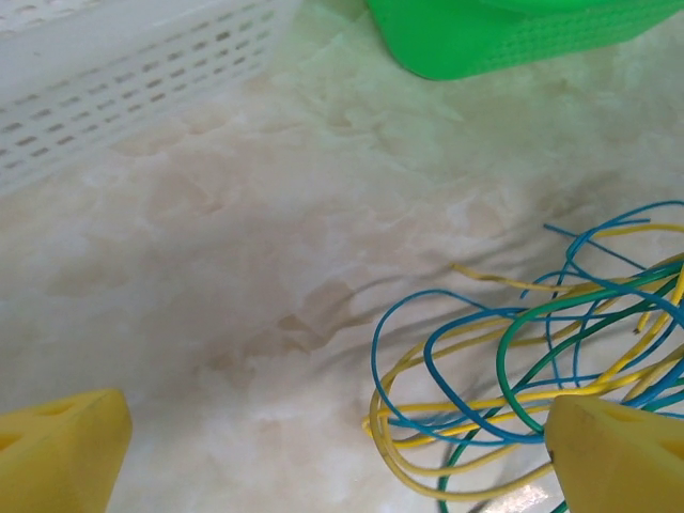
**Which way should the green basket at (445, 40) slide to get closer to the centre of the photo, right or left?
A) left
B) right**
A) left

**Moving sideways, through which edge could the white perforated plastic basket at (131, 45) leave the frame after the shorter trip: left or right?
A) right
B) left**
B) left

